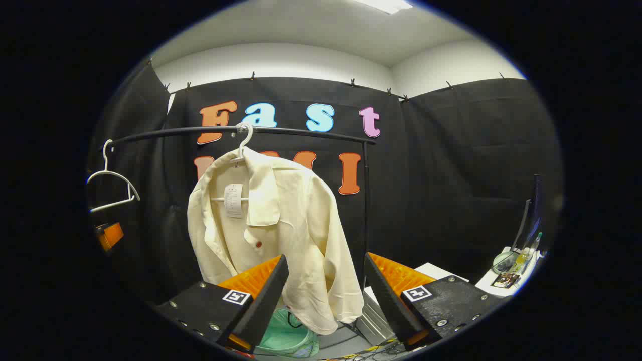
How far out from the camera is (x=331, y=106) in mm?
1013

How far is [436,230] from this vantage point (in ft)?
3.243

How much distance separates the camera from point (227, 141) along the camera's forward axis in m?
0.851

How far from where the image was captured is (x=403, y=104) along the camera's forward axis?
3.962ft

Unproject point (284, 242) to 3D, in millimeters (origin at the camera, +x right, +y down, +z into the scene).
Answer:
(-72, 129, 282)

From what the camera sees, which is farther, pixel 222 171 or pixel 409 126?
pixel 409 126

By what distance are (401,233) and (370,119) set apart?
3.724ft

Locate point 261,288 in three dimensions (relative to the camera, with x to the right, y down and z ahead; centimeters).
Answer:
(-4.1, 8.0, 8.0)

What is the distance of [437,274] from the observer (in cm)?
61.9

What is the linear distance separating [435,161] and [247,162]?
1275 mm

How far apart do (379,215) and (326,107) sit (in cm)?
99.0

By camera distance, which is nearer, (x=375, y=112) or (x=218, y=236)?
(x=218, y=236)

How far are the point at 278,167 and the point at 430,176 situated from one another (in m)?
1.225

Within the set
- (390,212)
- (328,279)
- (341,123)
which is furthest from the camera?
(390,212)

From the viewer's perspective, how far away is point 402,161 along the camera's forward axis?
1199 mm

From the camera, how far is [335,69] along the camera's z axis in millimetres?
1090

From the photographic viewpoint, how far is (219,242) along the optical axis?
305mm

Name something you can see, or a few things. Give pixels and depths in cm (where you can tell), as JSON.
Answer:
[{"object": "cream shirt", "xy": [271, 225], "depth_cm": 28.6}, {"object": "rail", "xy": [300, 132], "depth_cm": 40.4}, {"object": "green hamper", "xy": [286, 340]}, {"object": "paper tag", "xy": [233, 199], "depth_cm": 31.9}]
